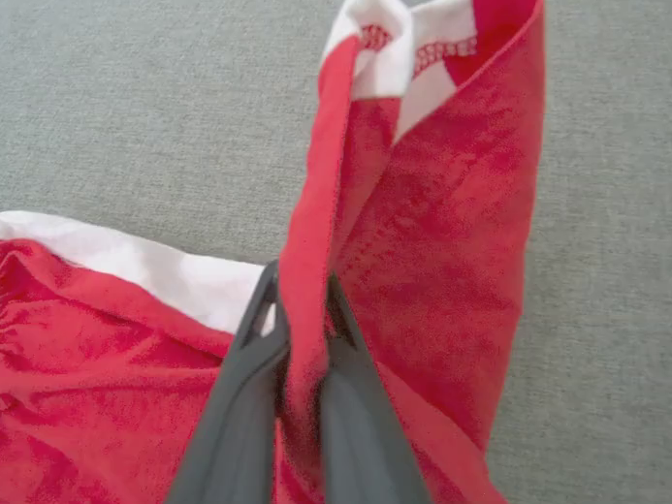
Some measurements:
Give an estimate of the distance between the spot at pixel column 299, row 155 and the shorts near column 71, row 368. 13 centimeters
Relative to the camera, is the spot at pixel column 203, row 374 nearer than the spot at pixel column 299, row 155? yes
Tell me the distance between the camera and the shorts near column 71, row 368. 17 centimeters
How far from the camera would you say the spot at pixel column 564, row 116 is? 22 centimeters
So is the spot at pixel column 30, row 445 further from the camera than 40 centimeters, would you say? no
